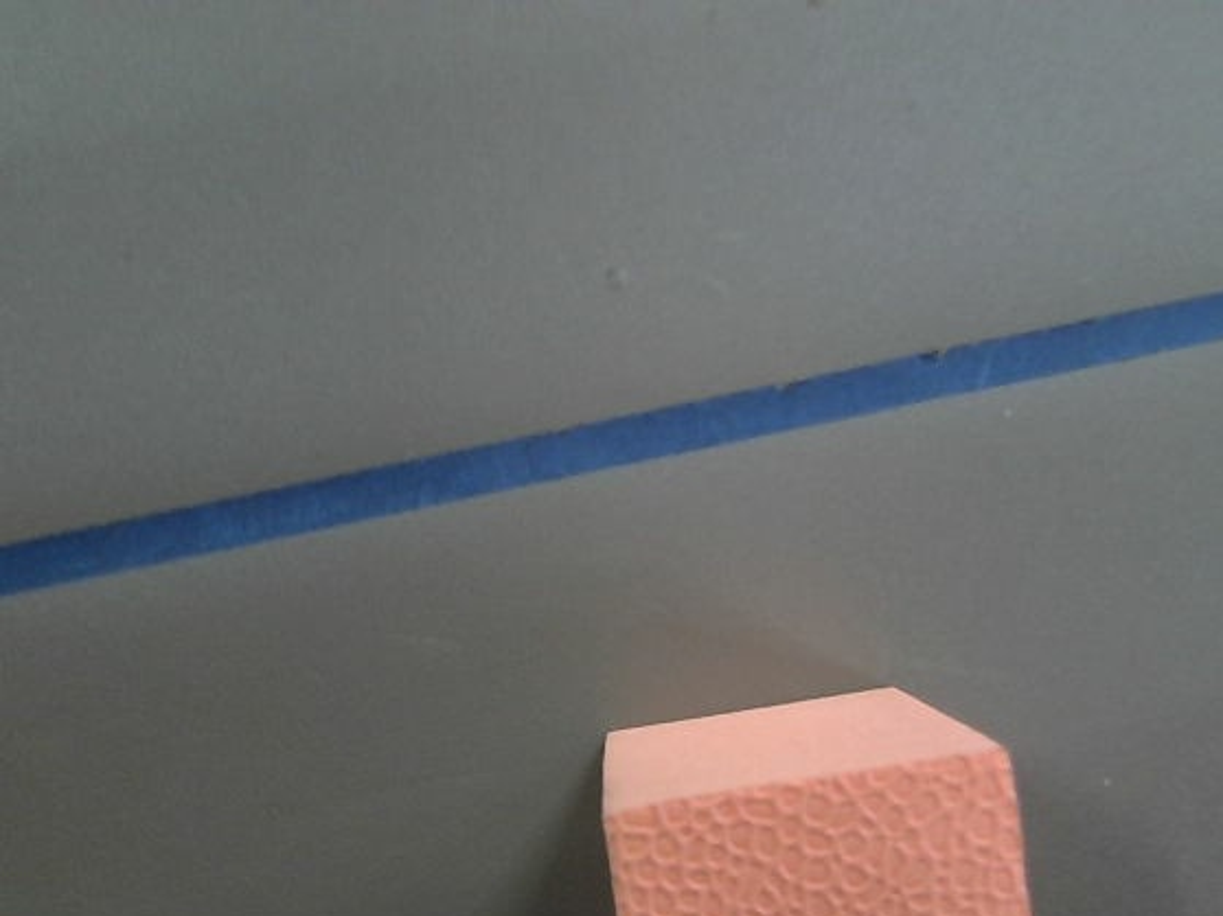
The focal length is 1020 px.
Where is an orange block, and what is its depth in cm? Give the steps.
Location: (816, 855)
Edge pixels: (618, 912), (1022, 862)
Span in pixels = √((1022 - 618)² + (912 - 862)²) = 407 px
Physical span ≈ 5.8 cm
Depth = focal length × physical span / span in pixels = 1020 × 5.8 / 407 = 14.5 cm
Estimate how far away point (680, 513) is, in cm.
20.5
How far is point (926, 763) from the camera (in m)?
0.147
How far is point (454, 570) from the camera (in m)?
0.202
